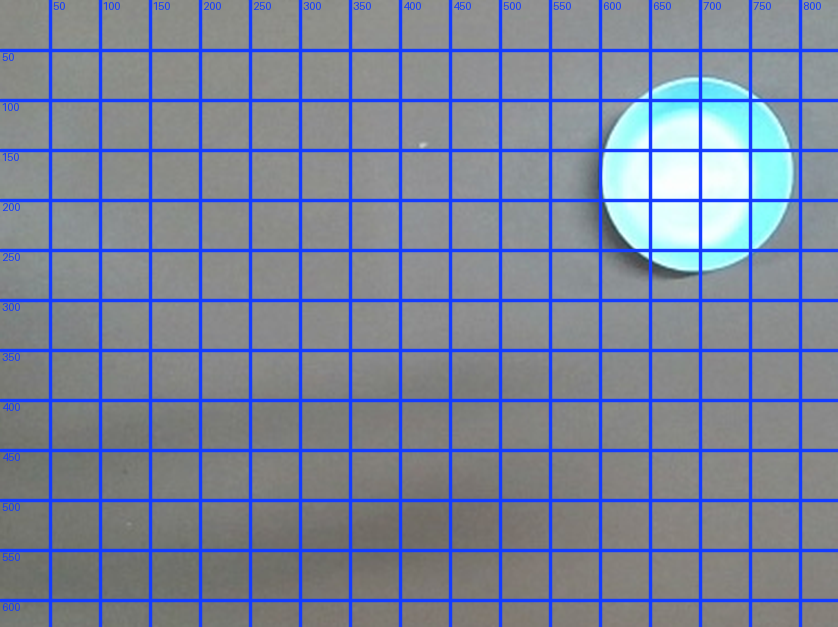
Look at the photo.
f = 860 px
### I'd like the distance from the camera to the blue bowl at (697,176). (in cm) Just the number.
57.3

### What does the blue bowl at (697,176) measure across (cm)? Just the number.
12.3

